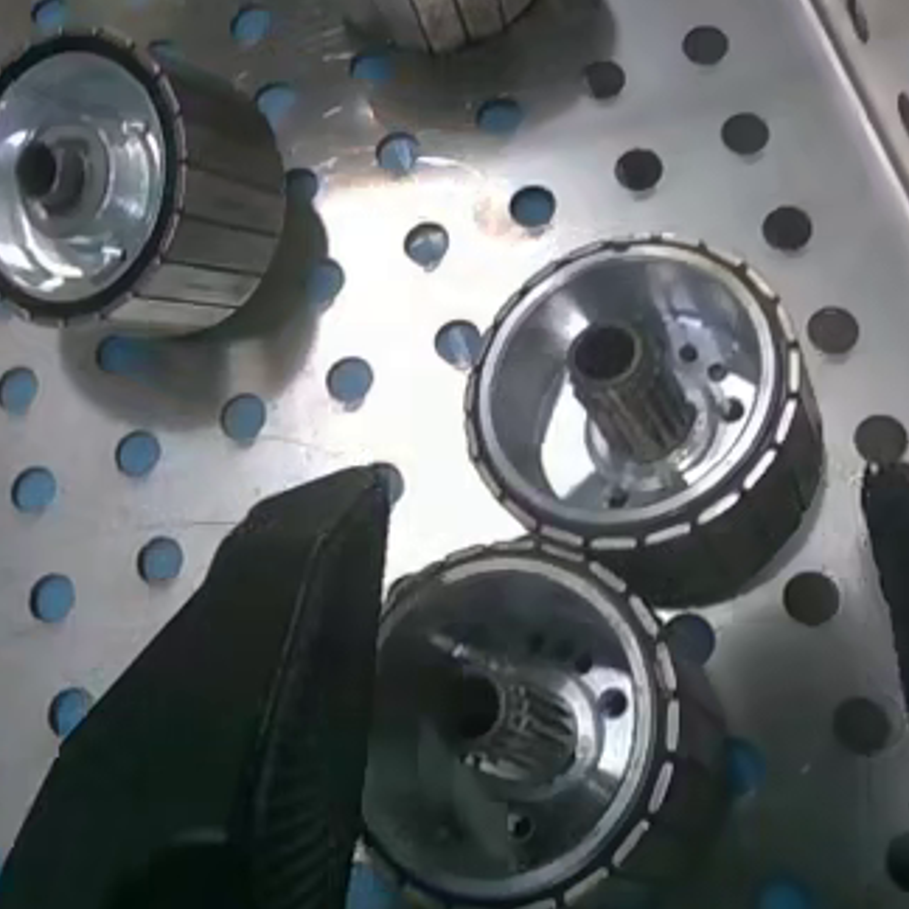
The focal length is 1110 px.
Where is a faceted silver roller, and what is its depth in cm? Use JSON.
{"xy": [119, 172], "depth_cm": 13.2}
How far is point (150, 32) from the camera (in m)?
0.167
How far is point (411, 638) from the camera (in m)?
0.118
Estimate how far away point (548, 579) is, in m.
0.118
